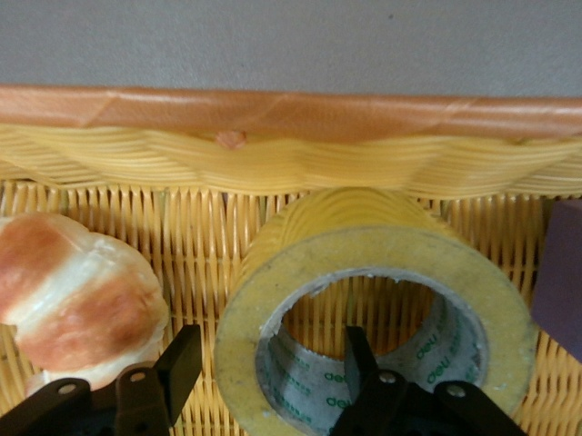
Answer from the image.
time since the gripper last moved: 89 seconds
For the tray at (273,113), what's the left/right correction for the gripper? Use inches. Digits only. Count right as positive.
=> 0.2
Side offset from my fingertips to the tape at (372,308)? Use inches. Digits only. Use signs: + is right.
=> 2.0
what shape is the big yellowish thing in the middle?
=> a ring, like a hollow cylinder
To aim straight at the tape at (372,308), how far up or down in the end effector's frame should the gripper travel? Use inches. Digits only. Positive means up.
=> 0.7
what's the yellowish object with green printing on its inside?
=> it's a roll of tape.
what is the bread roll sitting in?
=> the bread roll is sitting in a woven basket.
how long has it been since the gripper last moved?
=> it's been 89 seconds since the gripper last moved.
